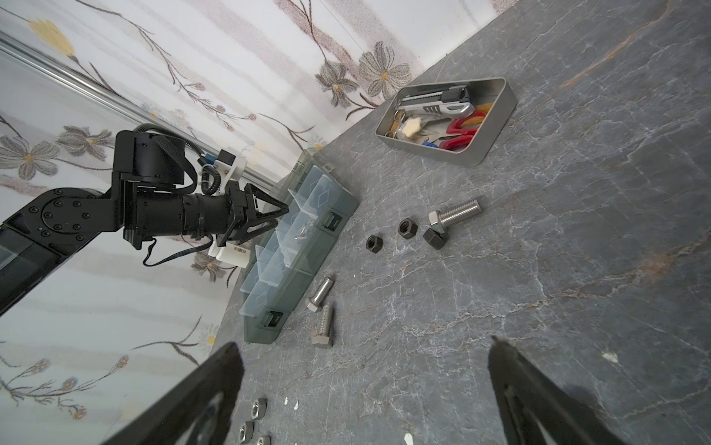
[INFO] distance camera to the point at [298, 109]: 62.1 centimeters
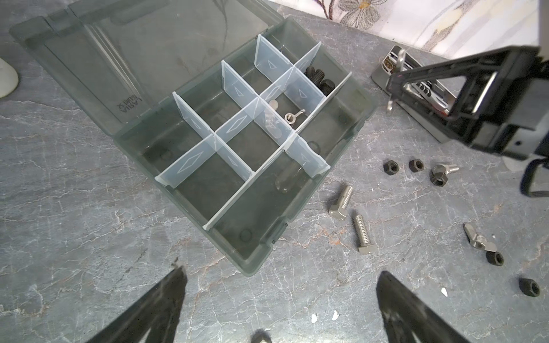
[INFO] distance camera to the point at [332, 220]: 28.3 centimeters
